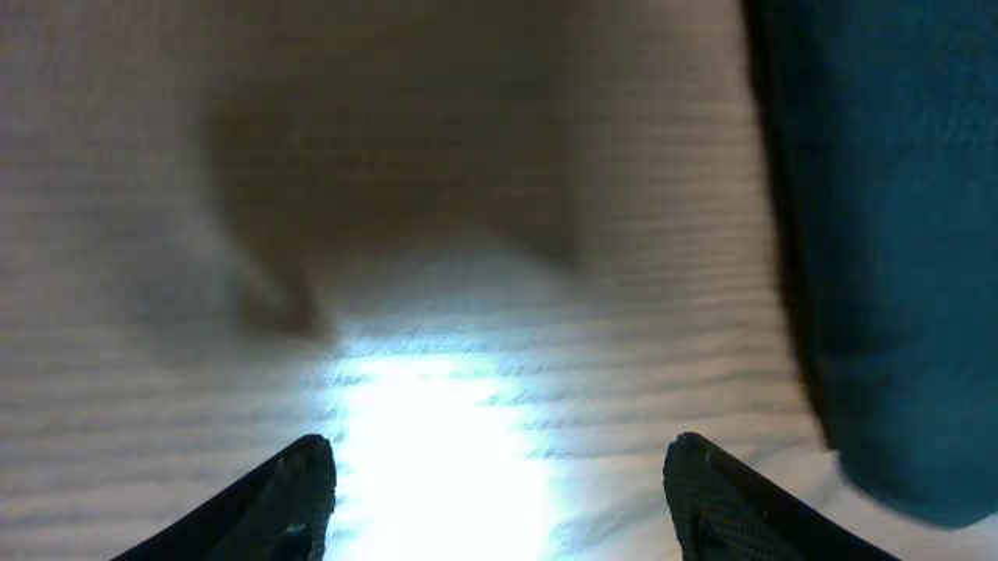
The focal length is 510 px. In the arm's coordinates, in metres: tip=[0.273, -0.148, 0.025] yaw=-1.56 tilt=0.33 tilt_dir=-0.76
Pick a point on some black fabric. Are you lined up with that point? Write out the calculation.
Black fabric: pixel (881, 80)
Going straight down, the gripper lands at: (465, 380)
Offset right in the image ≈ 0.102 m
Offset up in the image ≈ 0.076 m
Image right, in the arm's axes = (cos(yaw), sin(yaw)) = (cos(-1.56), sin(-1.56)) = (0.011, -1.000)
Image up, in the arm's axes = (-sin(yaw), cos(yaw)) = (1.000, 0.011)
Move = offset right × image right + offset up × image up = 0.102 × (0.011, -1.000) + 0.076 × (1.000, 0.011) = (0.077, -0.101) m
New position = tip + move = (0.273, -0.148) + (0.077, -0.101) = (0.350, -0.249) m
Length of the move = √(0.077² + (-0.101)²) = 0.127 m
Lined up (within 0.02 m)? 0.127 ≥ 0.02, so no
